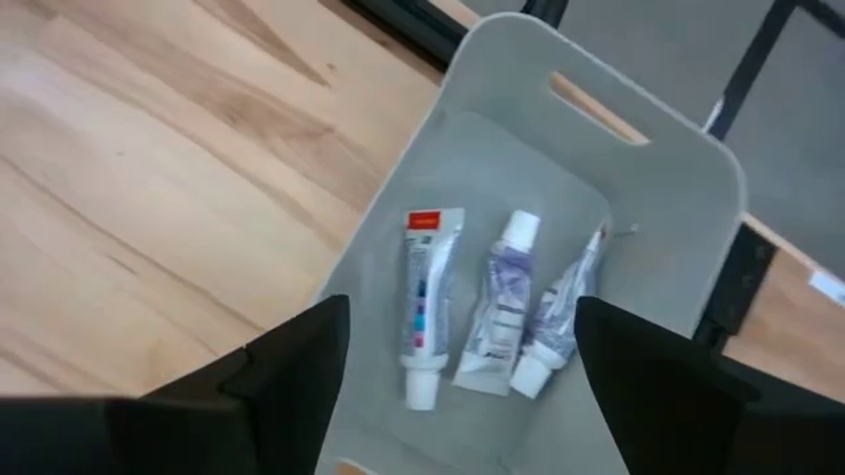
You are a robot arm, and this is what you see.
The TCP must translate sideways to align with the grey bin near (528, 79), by 3.9cm to the right.
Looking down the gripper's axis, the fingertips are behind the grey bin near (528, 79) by 12.0cm.
